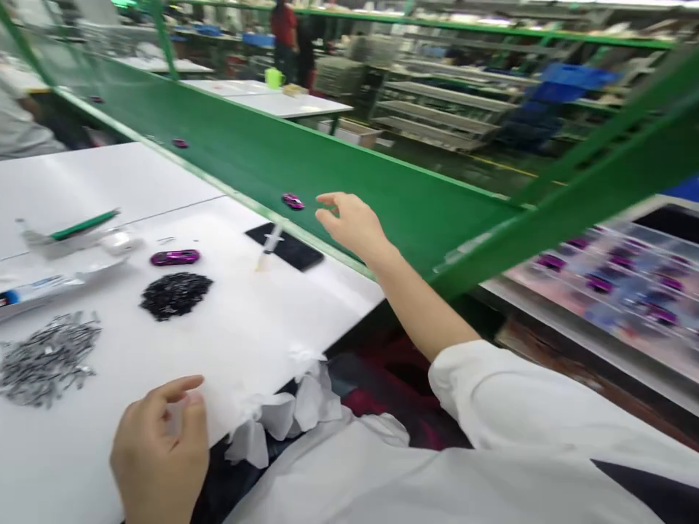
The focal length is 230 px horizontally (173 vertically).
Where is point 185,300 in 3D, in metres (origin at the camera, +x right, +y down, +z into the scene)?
(-0.215, 0.069, 0.261)

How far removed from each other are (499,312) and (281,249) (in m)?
0.355

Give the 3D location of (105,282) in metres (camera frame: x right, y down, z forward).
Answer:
(-0.339, 0.038, 0.250)

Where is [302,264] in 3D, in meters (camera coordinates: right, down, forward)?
(-0.079, 0.004, 0.380)

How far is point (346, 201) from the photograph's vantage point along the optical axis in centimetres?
30.2

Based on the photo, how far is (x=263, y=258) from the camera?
352 millimetres

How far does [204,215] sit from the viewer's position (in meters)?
0.427

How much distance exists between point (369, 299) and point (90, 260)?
17.33 inches

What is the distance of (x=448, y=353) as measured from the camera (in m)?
0.280

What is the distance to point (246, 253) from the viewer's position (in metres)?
0.361

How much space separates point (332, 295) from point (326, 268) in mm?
71

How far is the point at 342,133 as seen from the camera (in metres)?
1.481

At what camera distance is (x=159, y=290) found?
0.860 feet

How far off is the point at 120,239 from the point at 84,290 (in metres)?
0.122

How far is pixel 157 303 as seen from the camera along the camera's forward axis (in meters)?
0.246

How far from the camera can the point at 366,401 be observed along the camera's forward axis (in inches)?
14.68
